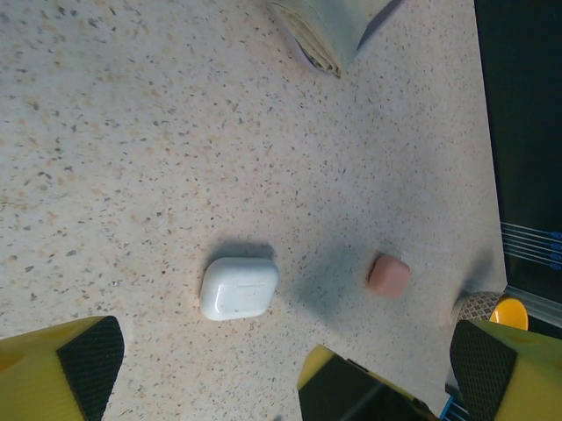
### Give the depth of pixel (147, 160) relative to the camera.
19.1 centimeters

### Let me know the depth of the smaller salmon-pink case at pixel (388, 276).
36.7 centimeters

### I need to know which is nearer the camera, pixel (257, 28) or pixel (71, 291).
Pixel (71, 291)

### If you stretched a string from pixel (390, 251) straight to the smaller salmon-pink case at pixel (388, 276), how long would it be?
3.8 centimeters

### Guess how far pixel (241, 37) is from the lens.
20.9 centimeters

### Say which is more distant from the camera: pixel (390, 251) or pixel (558, 232).
Pixel (558, 232)

### From where this photo was taken, how far away is pixel (180, 380)?
24.4 centimeters

### Not the pixel distance, the real one: how far is pixel (241, 37) from pixel (180, 380)?
23.6 centimeters

